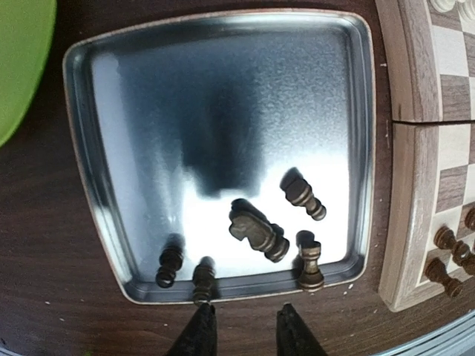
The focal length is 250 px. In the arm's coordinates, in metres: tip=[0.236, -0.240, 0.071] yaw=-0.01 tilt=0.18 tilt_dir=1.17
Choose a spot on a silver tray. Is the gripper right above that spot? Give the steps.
Silver tray: at (195, 110)
Spot straight below the gripper: (239, 243)
Gap right in the image ≈ -0.024 m
Gap up in the image ≈ 0.080 m
Image right, in the arm's axes = (cos(yaw), sin(yaw)) = (cos(-0.01), sin(-0.01)) = (1.000, -0.010)
Image up, in the arm's axes = (-sin(yaw), cos(yaw)) = (0.010, 1.000)
Move = gap right · image right + gap up · image up = -0.024 · (1.000, -0.010) + 0.080 · (0.010, 1.000) = (-0.023, 0.080) m
Goal = tip + move = (0.236, -0.240) + (-0.023, 0.080) = (0.213, -0.160) m
Length of the move = √((-0.023)² + 0.080²) = 0.083 m
Lined up (within 0.02 m)? 0.083 ≥ 0.02, so no
